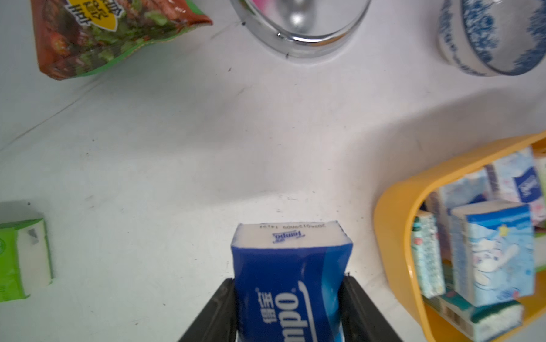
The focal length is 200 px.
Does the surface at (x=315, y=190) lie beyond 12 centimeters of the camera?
yes
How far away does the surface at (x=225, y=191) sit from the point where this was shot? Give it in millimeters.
199 millimeters
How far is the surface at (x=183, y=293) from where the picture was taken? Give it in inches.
7.9 inches
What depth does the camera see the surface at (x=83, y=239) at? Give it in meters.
0.186 meters
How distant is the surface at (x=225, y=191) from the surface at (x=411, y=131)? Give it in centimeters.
21.2 centimeters
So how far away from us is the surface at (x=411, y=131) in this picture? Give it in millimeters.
224 millimeters
